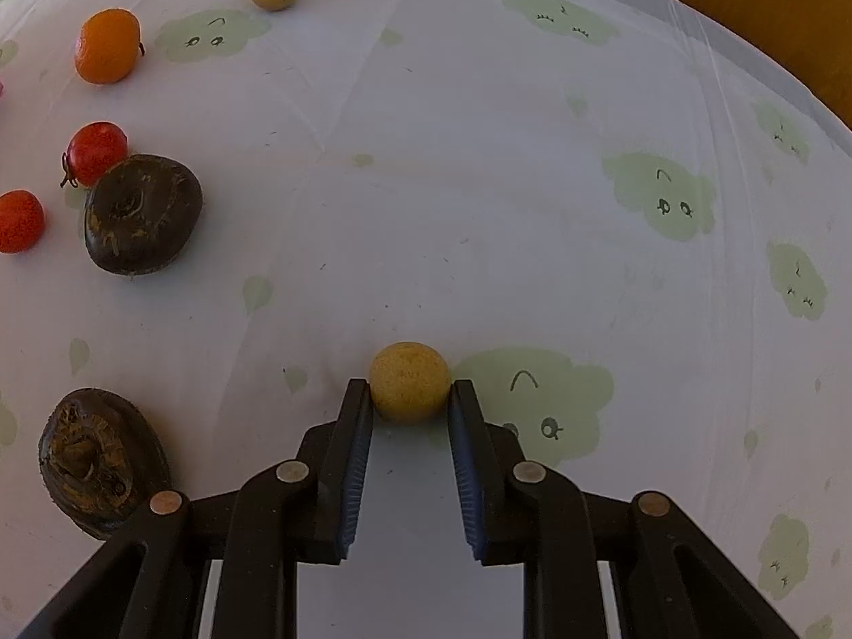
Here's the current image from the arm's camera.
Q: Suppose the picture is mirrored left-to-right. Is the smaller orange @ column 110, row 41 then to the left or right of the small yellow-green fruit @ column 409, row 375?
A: right
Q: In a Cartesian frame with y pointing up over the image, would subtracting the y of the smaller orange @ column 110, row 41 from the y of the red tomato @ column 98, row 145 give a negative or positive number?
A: negative
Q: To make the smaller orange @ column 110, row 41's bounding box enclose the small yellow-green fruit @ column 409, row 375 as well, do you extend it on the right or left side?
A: right
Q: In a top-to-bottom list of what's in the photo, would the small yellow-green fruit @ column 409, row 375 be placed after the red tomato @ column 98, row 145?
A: yes
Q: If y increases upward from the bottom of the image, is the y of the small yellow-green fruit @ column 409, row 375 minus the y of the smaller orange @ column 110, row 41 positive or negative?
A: negative
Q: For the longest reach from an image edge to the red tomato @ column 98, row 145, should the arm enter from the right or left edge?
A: right
